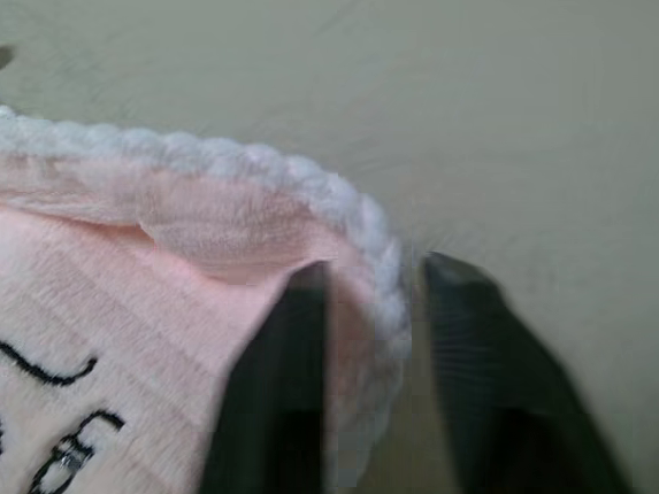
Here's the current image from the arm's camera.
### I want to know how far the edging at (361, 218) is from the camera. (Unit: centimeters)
~9.4 cm.

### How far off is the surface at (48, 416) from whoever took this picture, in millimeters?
~92 mm.

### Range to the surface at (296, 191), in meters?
~0.096 m.

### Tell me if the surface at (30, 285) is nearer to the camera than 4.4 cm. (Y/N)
N.

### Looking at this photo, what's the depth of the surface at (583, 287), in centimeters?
~14.3 cm.

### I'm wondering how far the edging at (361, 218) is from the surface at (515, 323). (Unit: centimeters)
~3.6 cm.

